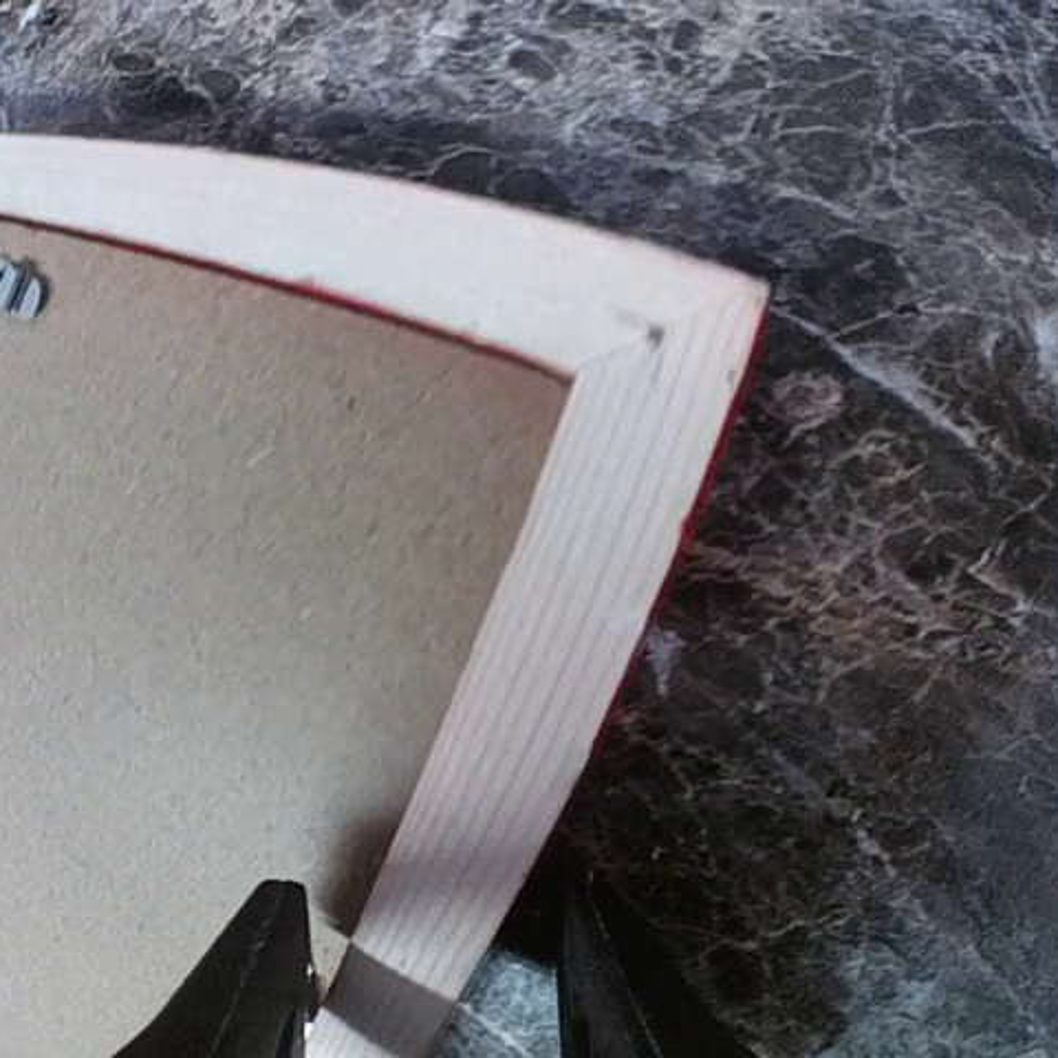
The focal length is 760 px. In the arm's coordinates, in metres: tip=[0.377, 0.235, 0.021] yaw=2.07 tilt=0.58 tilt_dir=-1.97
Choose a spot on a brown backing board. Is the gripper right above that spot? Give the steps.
Brown backing board: pixel (126, 574)
Going straight down, the gripper lands at: (435, 913)
Gap right in the image ≈ -0.057 m
Gap up in the image ≈ 0.045 m
Image right, in the arm's axes = (cos(yaw), sin(yaw)) = (cos(2.07), sin(2.07)) = (-0.479, 0.878)
Image up, in the arm's axes = (-sin(yaw), cos(yaw)) = (-0.878, -0.479)
Move = gap right · image right + gap up · image up = -0.057 · (-0.479, 0.878) + 0.045 · (-0.878, -0.479) = (-0.012, -0.072) m
Goal = tip + move = (0.377, 0.235) + (-0.012, -0.072) = (0.365, 0.163) m
Distance to move = √((-0.012)² + (-0.072)²) = 0.073 m
Lined up (within 0.02 m)? 0.073 ≥ 0.02, so no
